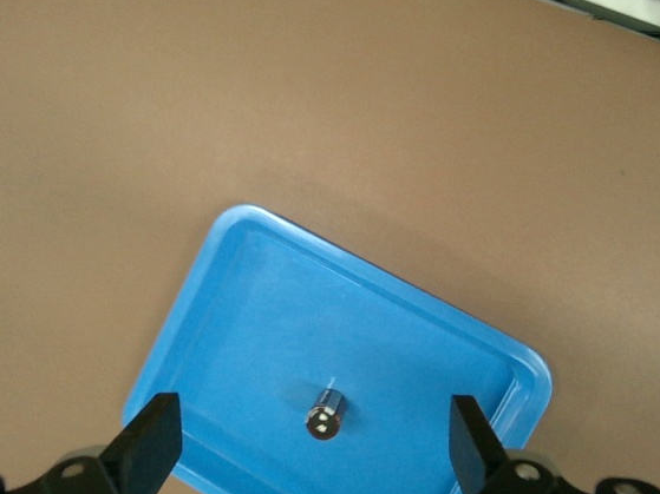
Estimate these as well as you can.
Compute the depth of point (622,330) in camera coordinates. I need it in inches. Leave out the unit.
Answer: 15.6
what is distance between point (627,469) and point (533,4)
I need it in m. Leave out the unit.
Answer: 0.427
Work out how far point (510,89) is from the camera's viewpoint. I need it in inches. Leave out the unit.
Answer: 16.0
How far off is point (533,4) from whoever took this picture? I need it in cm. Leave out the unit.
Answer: 40.3
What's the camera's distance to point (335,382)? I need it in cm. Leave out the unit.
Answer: 43.4
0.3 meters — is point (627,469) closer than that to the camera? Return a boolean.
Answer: False
